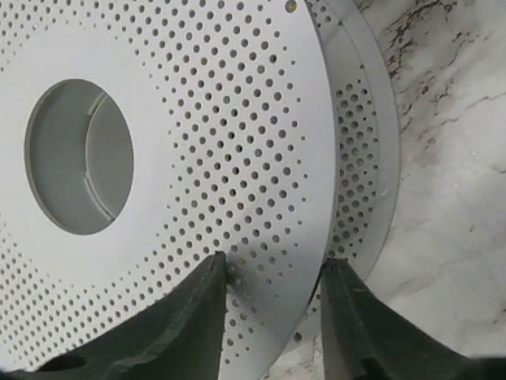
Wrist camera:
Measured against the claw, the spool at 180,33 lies left.
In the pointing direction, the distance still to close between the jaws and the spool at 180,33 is 56 mm.
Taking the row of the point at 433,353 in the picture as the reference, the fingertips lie above it.
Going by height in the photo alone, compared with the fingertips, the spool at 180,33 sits higher.
